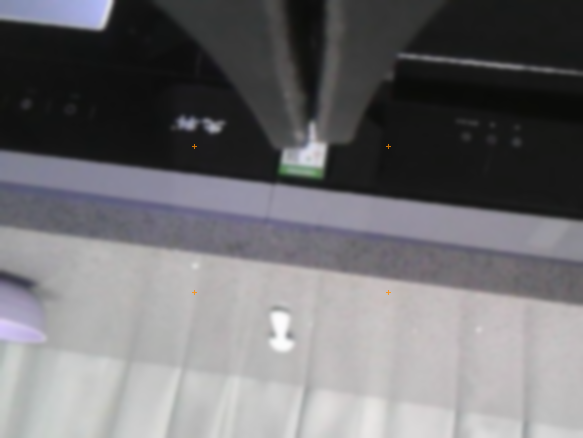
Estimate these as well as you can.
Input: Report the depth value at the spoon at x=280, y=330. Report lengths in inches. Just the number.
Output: 31.5
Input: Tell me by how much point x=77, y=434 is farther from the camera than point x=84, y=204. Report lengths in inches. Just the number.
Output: 21.8
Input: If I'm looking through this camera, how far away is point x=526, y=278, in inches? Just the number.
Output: 23.3
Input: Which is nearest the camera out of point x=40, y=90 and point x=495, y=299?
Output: point x=495, y=299
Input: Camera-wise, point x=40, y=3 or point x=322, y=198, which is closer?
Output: point x=322, y=198
